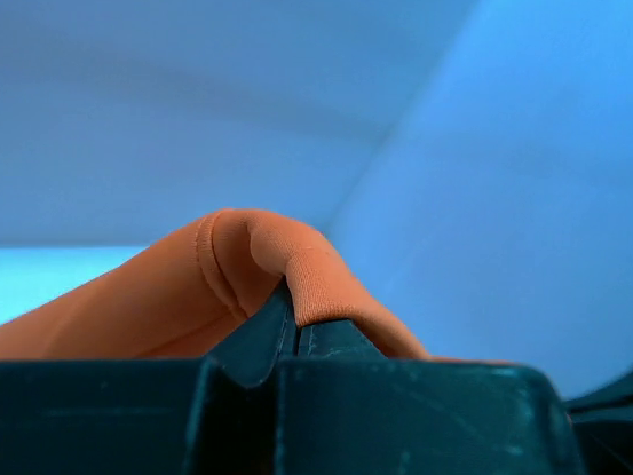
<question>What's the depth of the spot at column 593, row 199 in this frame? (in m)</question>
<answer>Seen from the camera, the spot at column 593, row 199 lies at a depth of 0.733 metres.</answer>
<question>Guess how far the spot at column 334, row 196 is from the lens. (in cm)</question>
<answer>The z-distance from the camera to the spot at column 334, row 196 is 110.9 centimetres.</answer>
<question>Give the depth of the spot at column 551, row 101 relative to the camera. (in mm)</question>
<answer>The camera is separated from the spot at column 551, row 101 by 782 millimetres.</answer>
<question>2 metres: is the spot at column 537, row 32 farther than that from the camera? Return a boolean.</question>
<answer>false</answer>
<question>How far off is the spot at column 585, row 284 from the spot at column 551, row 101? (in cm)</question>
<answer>The direct distance between the spot at column 551, row 101 and the spot at column 585, row 284 works out to 32.5 centimetres.</answer>
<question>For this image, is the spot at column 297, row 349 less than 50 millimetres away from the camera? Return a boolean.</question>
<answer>false</answer>
